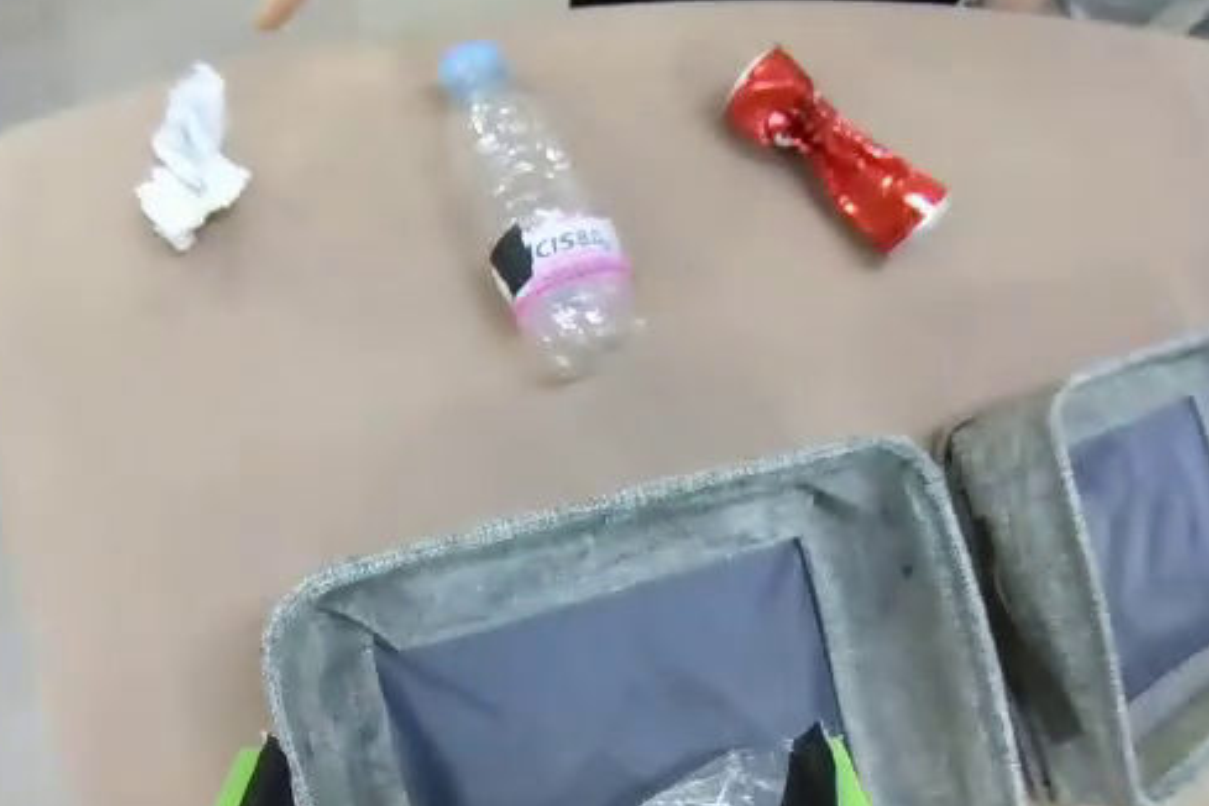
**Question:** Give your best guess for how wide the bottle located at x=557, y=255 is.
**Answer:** 4.7 cm

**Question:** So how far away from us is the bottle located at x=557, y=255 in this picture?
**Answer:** 36.8 cm

